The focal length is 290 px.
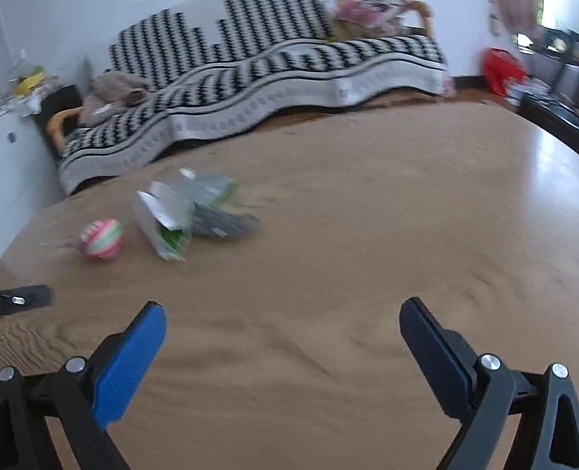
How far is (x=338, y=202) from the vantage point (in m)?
0.282

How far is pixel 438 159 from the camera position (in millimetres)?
298

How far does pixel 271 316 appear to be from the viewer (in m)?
0.206

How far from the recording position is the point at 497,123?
0.331 meters

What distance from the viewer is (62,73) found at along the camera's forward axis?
1.187 meters

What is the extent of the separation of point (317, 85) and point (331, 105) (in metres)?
0.088

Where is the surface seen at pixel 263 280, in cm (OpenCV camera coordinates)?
(-2.1, 3.7, 23.3)

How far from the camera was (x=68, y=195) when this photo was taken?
39.10 inches

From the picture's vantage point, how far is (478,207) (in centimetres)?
22.8

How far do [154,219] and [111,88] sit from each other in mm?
1338

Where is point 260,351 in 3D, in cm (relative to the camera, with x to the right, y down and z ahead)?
(-2.0, 8.0, 18.5)

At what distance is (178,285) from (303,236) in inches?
4.89

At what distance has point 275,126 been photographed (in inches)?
37.47

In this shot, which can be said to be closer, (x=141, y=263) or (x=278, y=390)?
(x=278, y=390)

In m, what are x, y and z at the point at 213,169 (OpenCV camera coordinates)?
(-0.113, -0.097, 0.408)

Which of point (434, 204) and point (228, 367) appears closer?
point (228, 367)

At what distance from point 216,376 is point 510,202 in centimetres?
29.9

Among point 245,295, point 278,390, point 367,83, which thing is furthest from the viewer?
point 367,83

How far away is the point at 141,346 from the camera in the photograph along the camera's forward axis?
0.085 meters

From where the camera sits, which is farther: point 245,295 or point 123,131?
point 123,131

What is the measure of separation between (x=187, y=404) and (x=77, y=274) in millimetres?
261

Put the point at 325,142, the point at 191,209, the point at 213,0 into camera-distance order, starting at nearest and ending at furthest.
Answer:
the point at 191,209 → the point at 325,142 → the point at 213,0

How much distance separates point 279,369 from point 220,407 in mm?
48
